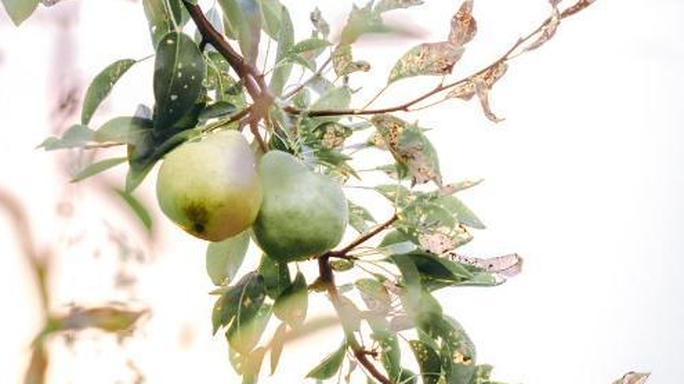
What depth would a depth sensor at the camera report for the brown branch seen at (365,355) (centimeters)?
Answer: 108.8
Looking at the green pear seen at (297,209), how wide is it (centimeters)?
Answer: 6.1
